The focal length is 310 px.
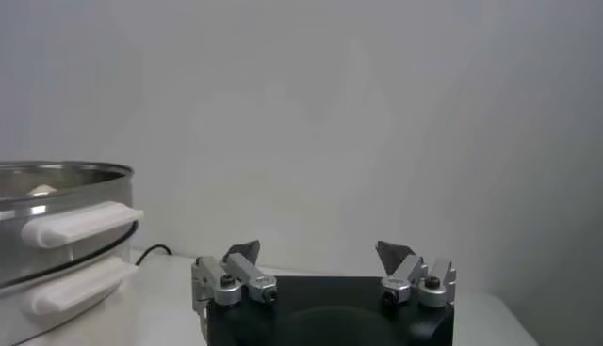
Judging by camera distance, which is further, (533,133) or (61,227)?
(533,133)

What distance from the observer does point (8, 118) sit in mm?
723

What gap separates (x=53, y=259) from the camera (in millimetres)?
270

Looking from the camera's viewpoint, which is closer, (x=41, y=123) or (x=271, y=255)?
(x=271, y=255)

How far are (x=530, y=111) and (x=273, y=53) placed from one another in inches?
17.42

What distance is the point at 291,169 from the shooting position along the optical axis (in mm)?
579

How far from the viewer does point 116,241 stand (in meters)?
0.342

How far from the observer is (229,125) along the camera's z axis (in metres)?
0.591

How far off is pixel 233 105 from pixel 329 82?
0.186 metres

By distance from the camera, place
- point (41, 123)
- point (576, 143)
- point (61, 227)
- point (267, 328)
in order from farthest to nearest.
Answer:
point (41, 123) > point (576, 143) > point (61, 227) > point (267, 328)

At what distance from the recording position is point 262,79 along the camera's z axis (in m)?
0.565

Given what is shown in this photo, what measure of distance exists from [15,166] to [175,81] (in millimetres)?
289

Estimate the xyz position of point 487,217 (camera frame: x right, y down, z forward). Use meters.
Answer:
(0.319, 0.076, 0.536)

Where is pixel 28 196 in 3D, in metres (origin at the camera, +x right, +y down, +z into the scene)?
(-0.230, 0.018, 0.255)

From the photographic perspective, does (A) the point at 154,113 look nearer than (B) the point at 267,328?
No

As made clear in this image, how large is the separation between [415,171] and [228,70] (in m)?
0.389

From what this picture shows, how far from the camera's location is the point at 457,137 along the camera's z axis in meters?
0.521

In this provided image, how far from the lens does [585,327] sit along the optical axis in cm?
54.4

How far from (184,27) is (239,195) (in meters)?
0.341

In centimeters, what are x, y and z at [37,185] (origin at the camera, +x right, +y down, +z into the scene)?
(-39.5, 1.7, 45.1)

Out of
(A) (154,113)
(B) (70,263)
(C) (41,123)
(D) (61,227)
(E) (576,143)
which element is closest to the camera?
(D) (61,227)

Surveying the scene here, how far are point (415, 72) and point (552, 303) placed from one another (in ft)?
1.561

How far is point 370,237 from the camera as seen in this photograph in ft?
1.888
